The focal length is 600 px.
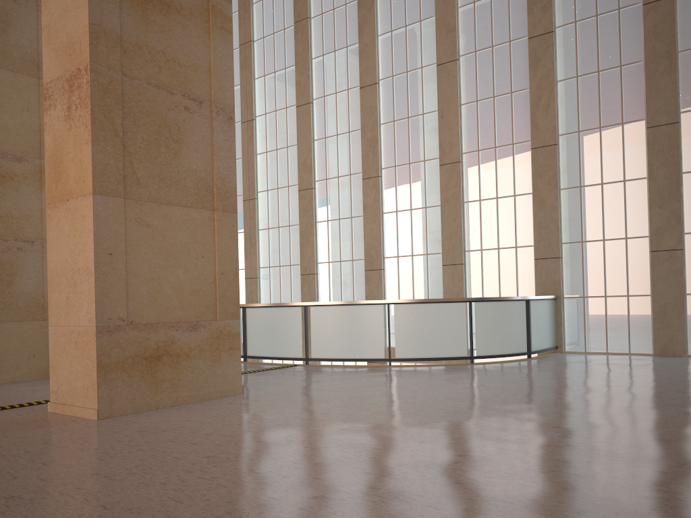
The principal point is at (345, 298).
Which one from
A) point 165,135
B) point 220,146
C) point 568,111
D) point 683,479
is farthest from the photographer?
point 568,111

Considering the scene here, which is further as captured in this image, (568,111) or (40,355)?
(568,111)

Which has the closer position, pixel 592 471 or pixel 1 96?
pixel 592 471

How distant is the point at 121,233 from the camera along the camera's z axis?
9695mm

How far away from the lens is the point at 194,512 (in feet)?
16.3

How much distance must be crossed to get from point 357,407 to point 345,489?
170 inches

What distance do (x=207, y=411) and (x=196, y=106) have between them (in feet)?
18.2

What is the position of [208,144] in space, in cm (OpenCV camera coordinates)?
(-258, -288, 1121)

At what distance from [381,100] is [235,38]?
360 inches

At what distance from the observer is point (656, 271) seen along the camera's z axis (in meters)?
16.8

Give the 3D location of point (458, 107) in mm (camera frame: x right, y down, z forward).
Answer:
(3863, -6515, 20406)

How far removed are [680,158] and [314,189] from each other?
1319cm

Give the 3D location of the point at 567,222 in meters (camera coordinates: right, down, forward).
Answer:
(6.83, -2.34, 18.40)

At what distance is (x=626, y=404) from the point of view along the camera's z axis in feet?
30.8

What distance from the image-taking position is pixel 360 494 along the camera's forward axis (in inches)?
210

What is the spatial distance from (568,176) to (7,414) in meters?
16.1

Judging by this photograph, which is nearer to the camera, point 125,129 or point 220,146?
point 125,129

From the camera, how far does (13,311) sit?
48.1 ft

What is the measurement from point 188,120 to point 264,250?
50.6 feet

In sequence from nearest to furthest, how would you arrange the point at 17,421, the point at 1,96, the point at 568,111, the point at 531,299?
the point at 17,421
the point at 1,96
the point at 531,299
the point at 568,111

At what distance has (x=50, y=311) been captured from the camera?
33.2ft

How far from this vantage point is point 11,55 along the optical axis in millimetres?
14764

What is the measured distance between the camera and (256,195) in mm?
26388
